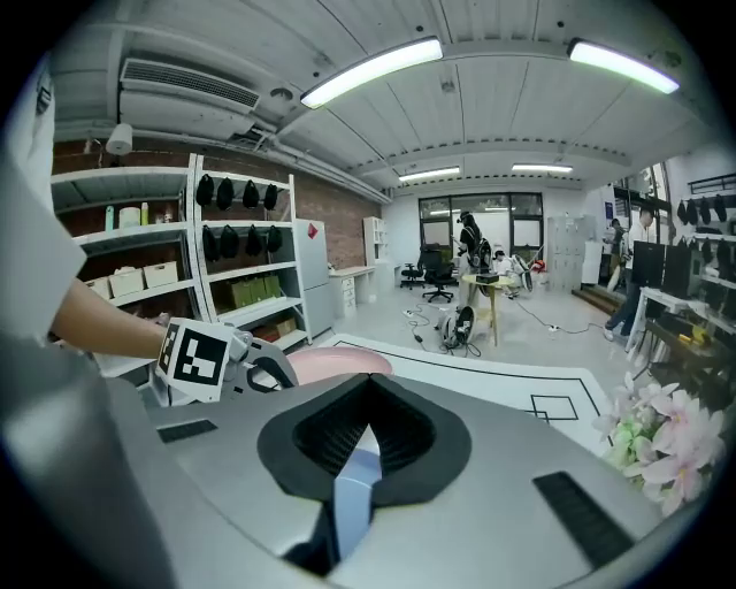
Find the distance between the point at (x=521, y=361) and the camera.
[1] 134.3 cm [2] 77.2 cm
1
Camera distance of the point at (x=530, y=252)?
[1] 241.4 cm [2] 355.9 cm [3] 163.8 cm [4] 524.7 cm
2
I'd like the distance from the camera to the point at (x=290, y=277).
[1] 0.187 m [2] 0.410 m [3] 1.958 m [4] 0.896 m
3
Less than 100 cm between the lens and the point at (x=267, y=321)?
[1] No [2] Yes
1
